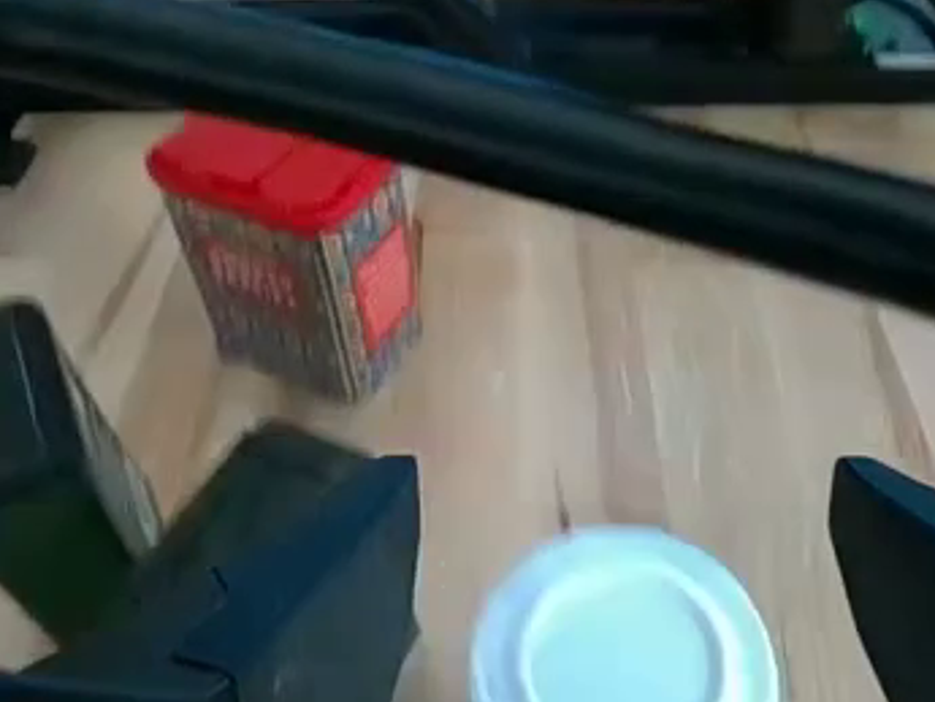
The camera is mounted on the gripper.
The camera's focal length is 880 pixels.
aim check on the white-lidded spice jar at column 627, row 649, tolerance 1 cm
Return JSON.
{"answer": false}
